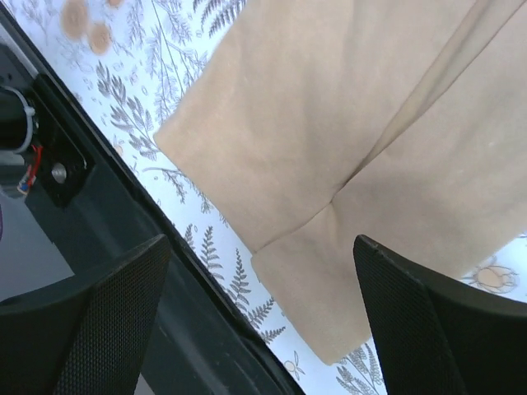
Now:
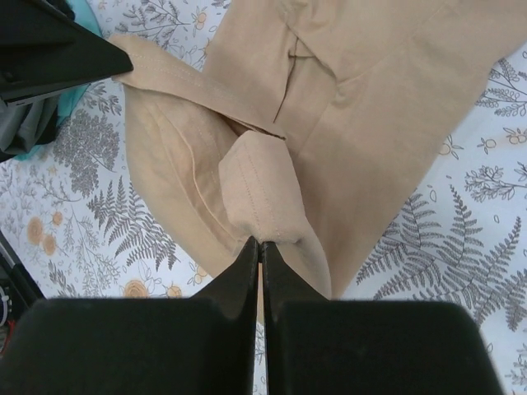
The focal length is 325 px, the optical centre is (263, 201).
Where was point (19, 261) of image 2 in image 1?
[46, 66]
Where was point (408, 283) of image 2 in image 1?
out of view
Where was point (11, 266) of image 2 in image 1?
[34, 75]
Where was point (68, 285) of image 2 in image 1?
[130, 99]
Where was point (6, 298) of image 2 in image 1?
[30, 111]
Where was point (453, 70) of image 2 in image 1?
out of view
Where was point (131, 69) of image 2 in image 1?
moved
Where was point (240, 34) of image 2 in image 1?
out of view
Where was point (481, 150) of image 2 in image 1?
out of view
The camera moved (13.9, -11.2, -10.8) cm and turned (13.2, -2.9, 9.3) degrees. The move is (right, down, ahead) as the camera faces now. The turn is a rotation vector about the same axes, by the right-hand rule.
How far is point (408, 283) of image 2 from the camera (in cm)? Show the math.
In image 1: out of view, so can't triangulate
Depth by eye ≈ 23.1 cm
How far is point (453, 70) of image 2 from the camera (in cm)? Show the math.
In image 1: out of view, so can't triangulate
Depth by eye ≈ 21.7 cm
